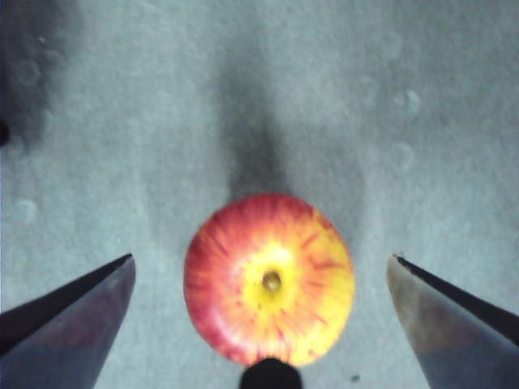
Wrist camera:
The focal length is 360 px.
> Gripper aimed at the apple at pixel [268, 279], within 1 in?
Yep
